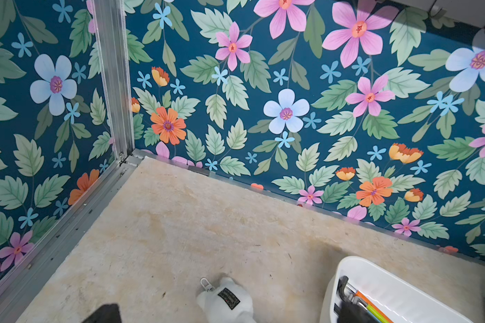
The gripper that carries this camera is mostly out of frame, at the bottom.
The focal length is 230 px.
How far ahead of the fingertips, along the approach axis, is the white storage box at pixel (330,320)? Measure in mm. A rough figure will do. Leave out the unit.
Answer:
149
how far in front of the tool tip is the small white plush toy at pixel (229,313), along the approach
Measure in mm. A rough figure will do. Leave out the unit.
Answer:
148
Lateral offset, tool tip to the small white plush toy at pixel (229,313)? Measure in mm. A rough figure will do.
Answer:
left: 8
What's the horizontal offset of the white storage box at pixel (330,320) from the tool tip in this view? Measure in mm. A rough figure will do.
Answer:
right: 136
Find the gripper-frame vertical offset from the pointing axis to the white storage box at pixel (330,320). Measure in mm. A rough figure will do.
Answer:
down: 222
